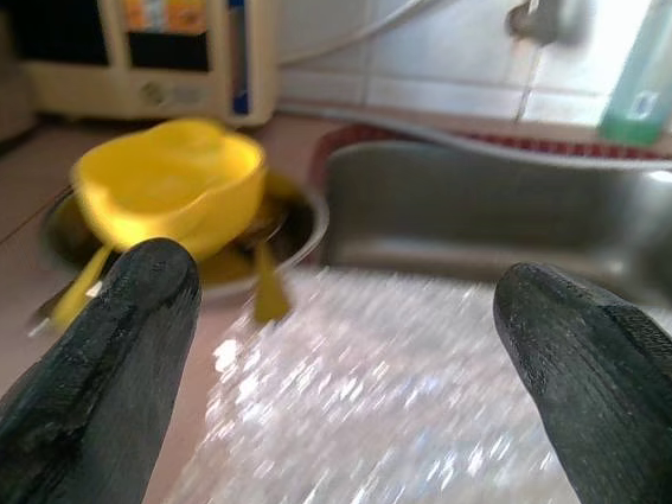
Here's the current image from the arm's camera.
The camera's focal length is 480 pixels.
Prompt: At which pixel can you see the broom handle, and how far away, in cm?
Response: This image doesn't seem to have a broom handle in it.

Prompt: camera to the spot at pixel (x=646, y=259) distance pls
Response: Judging by eye, the spot at pixel (x=646, y=259) is 55.2 cm from the camera.

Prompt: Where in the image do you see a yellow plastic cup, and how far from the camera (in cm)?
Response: (x=172, y=185), 31.5 cm

